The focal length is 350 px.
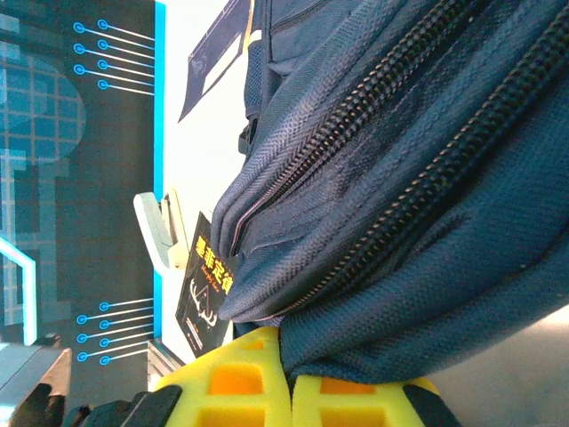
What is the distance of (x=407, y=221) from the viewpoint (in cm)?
7.0

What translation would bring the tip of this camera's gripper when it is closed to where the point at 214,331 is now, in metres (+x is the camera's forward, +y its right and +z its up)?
(0.394, -0.101, -0.126)

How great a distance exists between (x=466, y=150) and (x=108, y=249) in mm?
736

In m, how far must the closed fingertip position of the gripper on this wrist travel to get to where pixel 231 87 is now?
0.44

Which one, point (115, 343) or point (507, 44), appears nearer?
point (507, 44)

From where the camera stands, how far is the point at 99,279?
0.68 metres

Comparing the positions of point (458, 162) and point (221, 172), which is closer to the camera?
point (458, 162)

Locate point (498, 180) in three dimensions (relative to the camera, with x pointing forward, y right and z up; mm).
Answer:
(60, 37, 6)

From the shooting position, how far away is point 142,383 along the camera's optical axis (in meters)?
0.75

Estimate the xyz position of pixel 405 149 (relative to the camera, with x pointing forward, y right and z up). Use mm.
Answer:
(67, 23, 13)

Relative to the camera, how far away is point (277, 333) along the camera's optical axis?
8.6 cm

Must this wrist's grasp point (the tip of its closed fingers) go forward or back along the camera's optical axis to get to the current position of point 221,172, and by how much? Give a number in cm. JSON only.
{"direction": "forward", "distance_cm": 40.3}

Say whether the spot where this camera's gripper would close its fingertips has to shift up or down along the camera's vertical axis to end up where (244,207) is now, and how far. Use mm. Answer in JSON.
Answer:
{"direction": "up", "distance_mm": 37}

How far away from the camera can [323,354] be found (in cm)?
6.9

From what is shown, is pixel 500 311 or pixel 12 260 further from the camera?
pixel 12 260

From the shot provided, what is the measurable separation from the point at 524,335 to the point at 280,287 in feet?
0.68

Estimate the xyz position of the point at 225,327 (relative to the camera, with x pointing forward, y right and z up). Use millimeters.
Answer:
(462, -80, -147)

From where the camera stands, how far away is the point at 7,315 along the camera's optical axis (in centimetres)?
59.0

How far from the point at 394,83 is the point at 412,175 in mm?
19

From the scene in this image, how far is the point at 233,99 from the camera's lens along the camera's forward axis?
46.6 cm

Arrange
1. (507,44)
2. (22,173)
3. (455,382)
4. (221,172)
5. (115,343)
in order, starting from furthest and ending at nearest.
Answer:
1. (115,343)
2. (22,173)
3. (221,172)
4. (455,382)
5. (507,44)

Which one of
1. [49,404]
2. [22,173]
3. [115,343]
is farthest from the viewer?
[115,343]

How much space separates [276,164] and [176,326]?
0.61m

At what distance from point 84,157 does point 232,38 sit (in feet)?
1.25

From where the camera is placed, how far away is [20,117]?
0.58 meters

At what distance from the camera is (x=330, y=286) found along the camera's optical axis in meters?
0.08
